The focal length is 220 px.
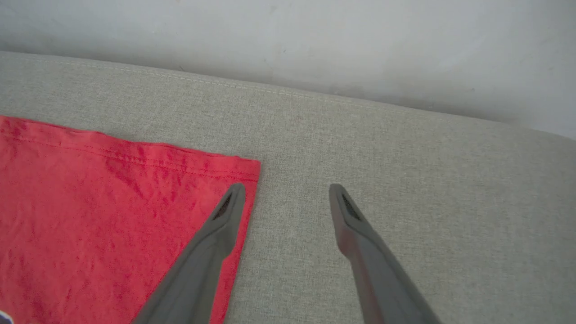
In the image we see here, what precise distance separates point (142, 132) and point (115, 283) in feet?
0.43

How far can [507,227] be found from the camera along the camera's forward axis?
0.21m

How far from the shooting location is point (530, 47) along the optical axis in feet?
0.69

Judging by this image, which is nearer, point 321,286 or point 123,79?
point 321,286

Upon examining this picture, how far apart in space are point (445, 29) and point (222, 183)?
26.6cm

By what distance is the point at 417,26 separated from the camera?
0.22m

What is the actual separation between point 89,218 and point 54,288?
57mm

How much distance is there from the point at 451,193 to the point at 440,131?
67 mm

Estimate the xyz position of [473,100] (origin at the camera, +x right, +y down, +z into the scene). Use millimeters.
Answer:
(274, -90, 317)

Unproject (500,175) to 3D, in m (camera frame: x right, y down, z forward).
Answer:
(0.225, 0.015, 0.225)

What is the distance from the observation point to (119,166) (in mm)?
201

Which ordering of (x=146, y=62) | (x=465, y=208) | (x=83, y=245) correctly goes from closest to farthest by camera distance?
1. (x=83, y=245)
2. (x=465, y=208)
3. (x=146, y=62)

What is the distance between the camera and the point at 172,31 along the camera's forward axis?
285 millimetres

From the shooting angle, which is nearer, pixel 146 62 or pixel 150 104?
pixel 150 104

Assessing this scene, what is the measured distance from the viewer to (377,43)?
250 mm

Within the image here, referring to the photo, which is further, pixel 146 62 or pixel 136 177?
pixel 146 62

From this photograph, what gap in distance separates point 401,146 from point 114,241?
10.76 inches

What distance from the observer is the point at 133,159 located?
205mm

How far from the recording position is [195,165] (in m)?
0.20

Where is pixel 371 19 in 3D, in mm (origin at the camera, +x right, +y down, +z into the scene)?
(86, -144, 221)

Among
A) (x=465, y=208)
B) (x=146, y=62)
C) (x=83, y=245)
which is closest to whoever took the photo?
(x=83, y=245)

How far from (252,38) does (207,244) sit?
274 mm

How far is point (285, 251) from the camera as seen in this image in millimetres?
184
